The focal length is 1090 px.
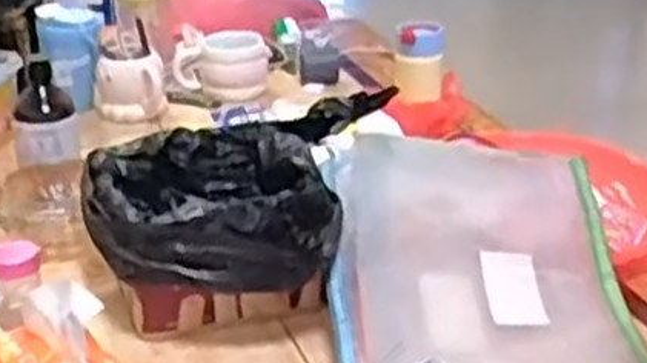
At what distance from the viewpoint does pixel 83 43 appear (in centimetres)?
147.4

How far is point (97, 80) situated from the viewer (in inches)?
58.47

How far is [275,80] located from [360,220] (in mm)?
676

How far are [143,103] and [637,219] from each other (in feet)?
2.13

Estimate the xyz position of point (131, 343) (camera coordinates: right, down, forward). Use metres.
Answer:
(-0.180, 0.152, 1.013)

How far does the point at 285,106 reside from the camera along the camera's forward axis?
4.841ft

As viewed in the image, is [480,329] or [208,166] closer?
[480,329]

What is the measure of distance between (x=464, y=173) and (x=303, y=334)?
0.770 ft

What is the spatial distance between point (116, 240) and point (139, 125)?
51.6 centimetres

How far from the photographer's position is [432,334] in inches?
37.38

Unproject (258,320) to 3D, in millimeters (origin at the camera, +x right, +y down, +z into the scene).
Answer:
(-61, 131, 1030)

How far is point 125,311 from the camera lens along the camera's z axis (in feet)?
3.46

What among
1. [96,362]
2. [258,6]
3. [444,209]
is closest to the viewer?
[96,362]

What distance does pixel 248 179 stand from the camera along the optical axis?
1149mm

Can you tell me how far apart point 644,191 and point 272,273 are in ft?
1.60

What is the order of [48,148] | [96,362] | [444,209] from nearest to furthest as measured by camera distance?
[96,362] < [444,209] < [48,148]

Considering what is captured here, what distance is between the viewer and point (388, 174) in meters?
1.10

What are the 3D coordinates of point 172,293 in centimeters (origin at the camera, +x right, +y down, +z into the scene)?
(-13.9, 10.3, 100.6)

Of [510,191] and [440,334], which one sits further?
[510,191]

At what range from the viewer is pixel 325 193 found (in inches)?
40.14

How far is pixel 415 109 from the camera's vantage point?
1.47 meters

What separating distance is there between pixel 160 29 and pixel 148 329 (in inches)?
28.65

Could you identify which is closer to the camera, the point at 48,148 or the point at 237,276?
the point at 237,276
